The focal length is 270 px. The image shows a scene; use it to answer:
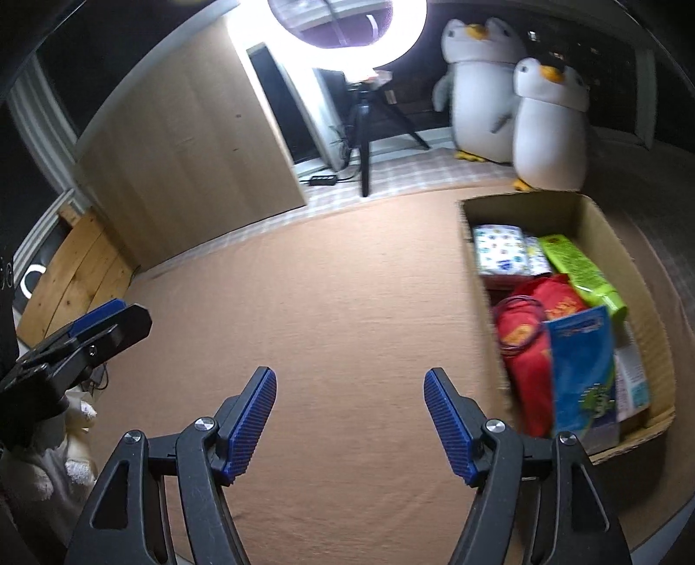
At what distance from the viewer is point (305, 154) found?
0.531 metres

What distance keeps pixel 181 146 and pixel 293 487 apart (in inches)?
22.52

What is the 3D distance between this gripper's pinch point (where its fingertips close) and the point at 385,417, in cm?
11.7

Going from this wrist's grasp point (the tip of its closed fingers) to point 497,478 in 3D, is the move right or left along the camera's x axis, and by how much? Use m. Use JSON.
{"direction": "right", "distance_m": 0.036}

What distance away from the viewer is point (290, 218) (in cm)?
46.2

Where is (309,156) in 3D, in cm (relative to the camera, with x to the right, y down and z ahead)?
(-8.7, -32.4, 53.2)

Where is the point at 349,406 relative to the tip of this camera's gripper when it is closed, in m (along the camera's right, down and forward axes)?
(-0.001, 0.061, 0.108)

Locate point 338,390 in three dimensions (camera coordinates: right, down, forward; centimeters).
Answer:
(-1.0, 8.6, 25.0)

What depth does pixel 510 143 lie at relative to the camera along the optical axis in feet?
1.034

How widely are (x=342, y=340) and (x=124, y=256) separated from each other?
2.508 feet

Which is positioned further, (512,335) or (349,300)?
(349,300)

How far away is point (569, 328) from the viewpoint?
0.138 metres

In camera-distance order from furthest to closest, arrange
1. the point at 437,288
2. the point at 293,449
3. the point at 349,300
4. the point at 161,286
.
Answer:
the point at 161,286 > the point at 349,300 > the point at 437,288 > the point at 293,449

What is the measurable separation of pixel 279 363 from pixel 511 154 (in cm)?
47.4

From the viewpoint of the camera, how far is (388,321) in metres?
0.275

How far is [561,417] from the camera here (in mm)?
131

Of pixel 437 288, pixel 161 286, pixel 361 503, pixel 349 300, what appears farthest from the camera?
pixel 161 286

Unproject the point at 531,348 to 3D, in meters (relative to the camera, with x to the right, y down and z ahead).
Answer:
(0.136, 0.035, 0.164)

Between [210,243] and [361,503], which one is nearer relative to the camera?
[361,503]

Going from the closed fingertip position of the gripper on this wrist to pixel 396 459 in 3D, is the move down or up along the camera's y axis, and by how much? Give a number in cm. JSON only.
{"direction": "down", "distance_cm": 9.6}

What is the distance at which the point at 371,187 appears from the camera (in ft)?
1.429

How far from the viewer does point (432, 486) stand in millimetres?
172

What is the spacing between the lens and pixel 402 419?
21.4 cm

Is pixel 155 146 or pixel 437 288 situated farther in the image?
pixel 155 146

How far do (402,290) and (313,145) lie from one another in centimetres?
41.6

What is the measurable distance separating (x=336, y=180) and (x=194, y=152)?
28.8cm

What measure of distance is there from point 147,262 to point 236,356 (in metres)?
0.539
